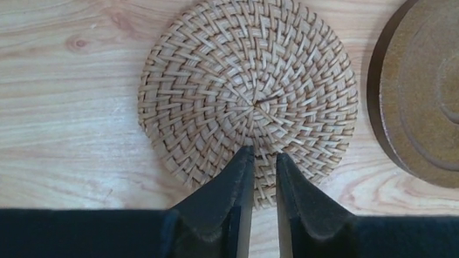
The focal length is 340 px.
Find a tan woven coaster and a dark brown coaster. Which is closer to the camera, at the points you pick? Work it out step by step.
Tan woven coaster: pixel (249, 70), depth ~ 15.0 cm
Dark brown coaster: pixel (453, 90), depth ~ 17.6 cm
Depths: 15.0 < 17.6
Answer: tan woven coaster
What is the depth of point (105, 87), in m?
0.142
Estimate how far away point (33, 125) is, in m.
0.138
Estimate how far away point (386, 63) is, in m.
0.160
